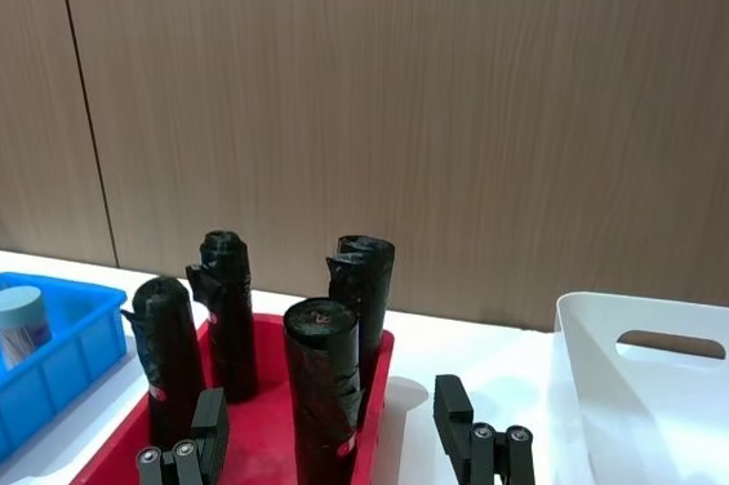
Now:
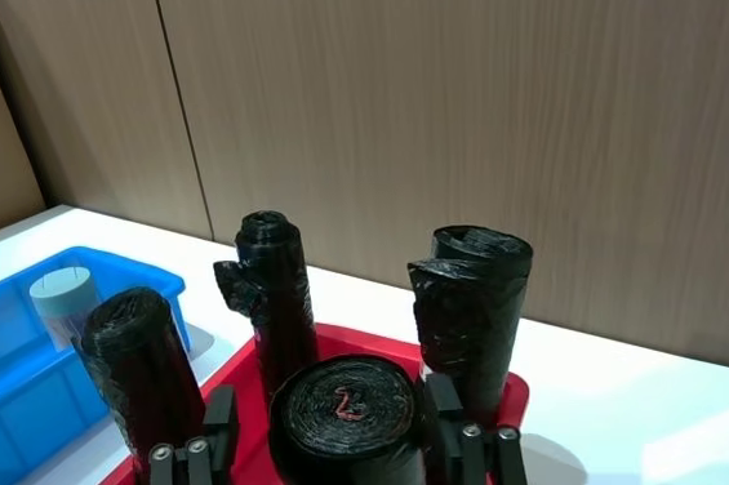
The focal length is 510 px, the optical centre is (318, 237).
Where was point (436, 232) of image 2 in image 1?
[340, 239]
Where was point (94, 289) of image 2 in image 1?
[43, 304]
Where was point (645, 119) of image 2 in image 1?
[447, 173]
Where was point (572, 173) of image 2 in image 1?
[407, 207]
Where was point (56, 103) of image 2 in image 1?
out of view
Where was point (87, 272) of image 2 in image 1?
[36, 290]
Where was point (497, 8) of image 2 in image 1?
[358, 99]
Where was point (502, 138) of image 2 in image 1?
[362, 183]
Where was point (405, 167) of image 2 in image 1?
[294, 202]
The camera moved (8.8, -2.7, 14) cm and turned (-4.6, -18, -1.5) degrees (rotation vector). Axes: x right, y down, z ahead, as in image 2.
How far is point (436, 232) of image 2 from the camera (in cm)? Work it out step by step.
Match in image 1: (340, 239)
Lens distortion: small
Corrected for the turn = (340, 239) rotated by (4.6, 18, 1.5) degrees = (509, 199)
Parallax in x = 509 - 436 = 73 px
Pixels from centre = 509 - 318 = 191 px
Depth = (focal length · move right - pixels from centre · move ahead) / parallax = (510 · 8.8 - 191 · 14) / 73 = (4488 - 2674) / 73 = 1814 / 73 = 24.8 cm
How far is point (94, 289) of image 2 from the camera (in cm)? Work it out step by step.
Match in image 1: (43, 304)
Lens distortion: small
Corrected for the turn = (43, 304) rotated by (4.6, 18, 1.5) degrees = (225, 253)
Parallax in x = 225 - 94 = 131 px
Pixels from centre = 225 - 318 = -93 px
Depth = (focal length · move right - pixels from centre · move ahead) / parallax = (510 · 8.8 - (-93) · 14) / 131 = (4488 - (-1302)) / 131 = 5790 / 131 = 44.2 cm
